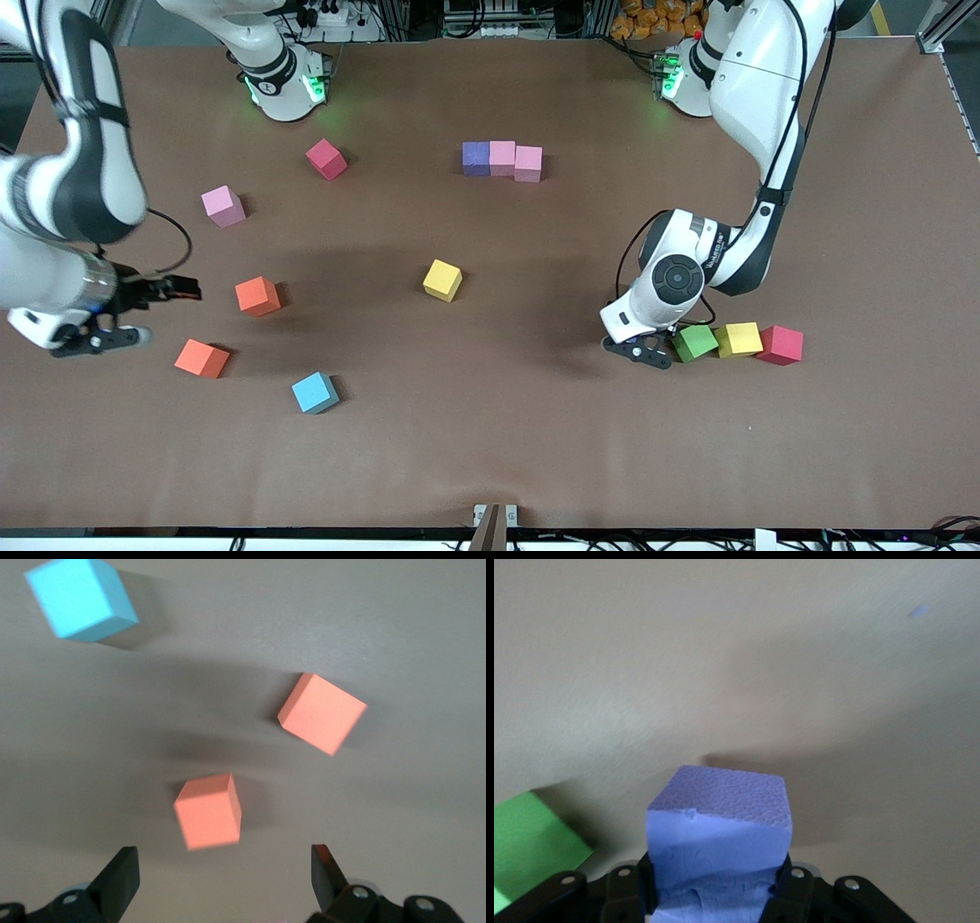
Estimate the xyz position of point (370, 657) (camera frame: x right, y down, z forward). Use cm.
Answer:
(14.1, -9.5, 32.6)

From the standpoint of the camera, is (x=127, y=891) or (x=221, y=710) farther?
(x=221, y=710)

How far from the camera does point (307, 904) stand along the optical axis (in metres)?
0.415

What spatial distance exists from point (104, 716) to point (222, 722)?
144 mm

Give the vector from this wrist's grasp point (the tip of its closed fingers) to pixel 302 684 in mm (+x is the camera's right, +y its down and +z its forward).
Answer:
(70, -119, 136)

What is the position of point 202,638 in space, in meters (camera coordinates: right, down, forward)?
(-0.046, -0.116, 0.328)

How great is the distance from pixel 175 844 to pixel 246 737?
0.590ft

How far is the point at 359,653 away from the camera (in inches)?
12.80

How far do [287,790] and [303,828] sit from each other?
5.7 centimetres

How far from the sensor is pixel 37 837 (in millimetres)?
405

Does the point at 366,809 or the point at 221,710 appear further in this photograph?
the point at 366,809

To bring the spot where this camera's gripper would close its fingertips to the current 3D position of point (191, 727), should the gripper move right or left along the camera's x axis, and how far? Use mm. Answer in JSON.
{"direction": "left", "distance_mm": 53}

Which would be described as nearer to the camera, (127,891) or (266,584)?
(127,891)

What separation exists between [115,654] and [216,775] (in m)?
0.184

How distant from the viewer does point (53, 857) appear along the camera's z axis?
1.355 feet

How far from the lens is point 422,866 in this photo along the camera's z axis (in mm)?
391

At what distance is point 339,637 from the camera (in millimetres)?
322

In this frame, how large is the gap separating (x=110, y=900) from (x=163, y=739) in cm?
25.5

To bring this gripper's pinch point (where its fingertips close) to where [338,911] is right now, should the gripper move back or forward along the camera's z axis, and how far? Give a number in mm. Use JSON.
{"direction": "back", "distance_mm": 71}

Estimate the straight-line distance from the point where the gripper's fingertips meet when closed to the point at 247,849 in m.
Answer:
0.247

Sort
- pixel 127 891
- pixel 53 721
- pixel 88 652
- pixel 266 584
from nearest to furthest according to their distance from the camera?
pixel 127 891 → pixel 266 584 → pixel 88 652 → pixel 53 721

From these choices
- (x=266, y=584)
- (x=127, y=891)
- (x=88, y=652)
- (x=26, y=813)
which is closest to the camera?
(x=127, y=891)

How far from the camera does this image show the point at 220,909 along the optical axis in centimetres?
42.4

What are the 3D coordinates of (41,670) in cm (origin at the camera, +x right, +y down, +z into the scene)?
(-24.0, -8.5, 34.5)

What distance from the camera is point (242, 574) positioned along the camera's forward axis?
31.0 centimetres

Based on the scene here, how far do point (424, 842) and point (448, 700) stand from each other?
18.5 cm

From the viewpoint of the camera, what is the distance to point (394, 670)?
32.8 cm
